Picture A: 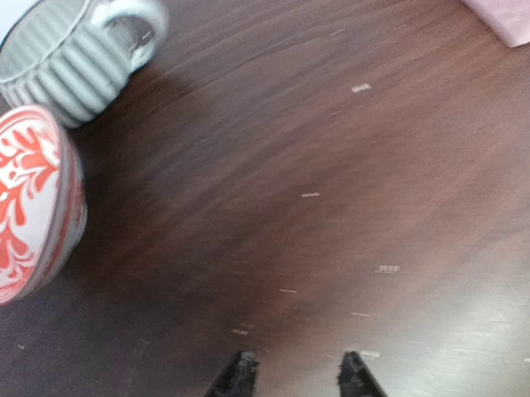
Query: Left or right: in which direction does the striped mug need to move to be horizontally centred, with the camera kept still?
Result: right
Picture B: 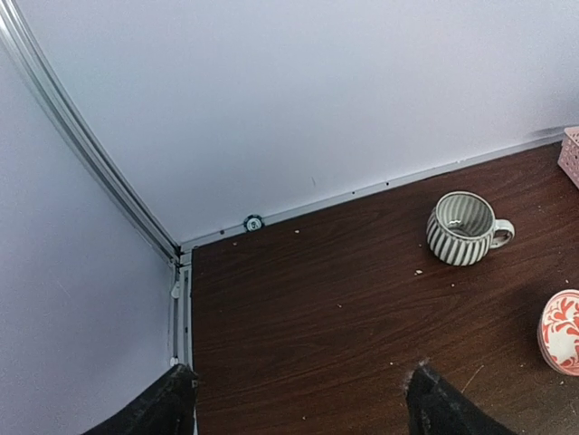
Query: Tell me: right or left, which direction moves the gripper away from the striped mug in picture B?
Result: left
